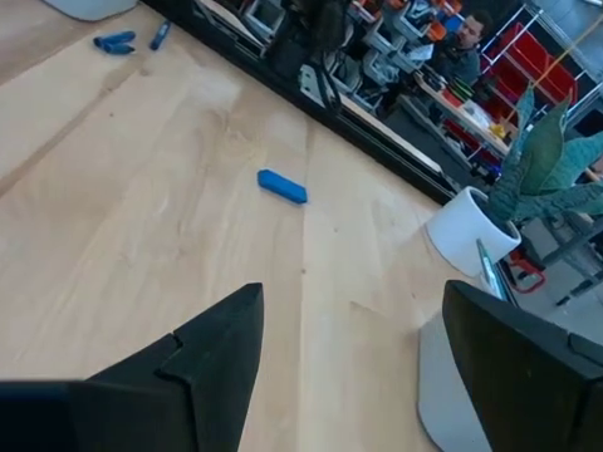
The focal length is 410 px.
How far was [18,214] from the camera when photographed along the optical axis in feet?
0.690

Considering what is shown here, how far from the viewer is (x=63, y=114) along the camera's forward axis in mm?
278

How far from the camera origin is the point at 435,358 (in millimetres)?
307

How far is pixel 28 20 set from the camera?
323mm

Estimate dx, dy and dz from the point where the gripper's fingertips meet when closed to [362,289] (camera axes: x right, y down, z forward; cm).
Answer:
(3.9, 3.6, 24.2)

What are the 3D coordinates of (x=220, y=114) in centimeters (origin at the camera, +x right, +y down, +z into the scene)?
(-8.1, -11.1, 40.8)

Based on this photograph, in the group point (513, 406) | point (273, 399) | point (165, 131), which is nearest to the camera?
point (513, 406)

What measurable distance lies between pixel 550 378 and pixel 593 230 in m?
3.782

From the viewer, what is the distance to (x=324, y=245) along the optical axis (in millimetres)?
363

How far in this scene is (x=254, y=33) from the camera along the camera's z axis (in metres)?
0.566

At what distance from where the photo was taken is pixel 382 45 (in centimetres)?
195.9

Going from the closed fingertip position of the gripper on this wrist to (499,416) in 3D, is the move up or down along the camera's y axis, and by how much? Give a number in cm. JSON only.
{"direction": "down", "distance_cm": 1.9}

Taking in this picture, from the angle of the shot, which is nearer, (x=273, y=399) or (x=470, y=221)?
(x=273, y=399)

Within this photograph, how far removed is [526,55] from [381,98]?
2.569 meters

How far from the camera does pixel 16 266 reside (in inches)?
7.57

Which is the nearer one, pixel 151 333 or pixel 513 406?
pixel 513 406

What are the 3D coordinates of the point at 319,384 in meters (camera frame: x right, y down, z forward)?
(0.012, 0.100, 0.253)

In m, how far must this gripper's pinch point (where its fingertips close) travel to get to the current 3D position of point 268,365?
0.149

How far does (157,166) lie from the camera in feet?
0.981

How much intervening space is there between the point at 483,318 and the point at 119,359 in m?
0.170

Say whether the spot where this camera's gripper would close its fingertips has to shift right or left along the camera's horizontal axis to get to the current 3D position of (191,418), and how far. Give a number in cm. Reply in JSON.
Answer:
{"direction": "left", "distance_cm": 3.0}

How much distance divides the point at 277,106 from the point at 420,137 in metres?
1.658

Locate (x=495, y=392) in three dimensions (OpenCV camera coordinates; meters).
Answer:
(0.039, 0.033, 0.079)

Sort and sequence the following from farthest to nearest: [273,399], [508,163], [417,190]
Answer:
[417,190] > [508,163] > [273,399]

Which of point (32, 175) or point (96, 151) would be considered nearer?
point (32, 175)

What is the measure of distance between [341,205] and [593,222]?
345.9cm

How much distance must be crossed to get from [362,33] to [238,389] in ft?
7.207
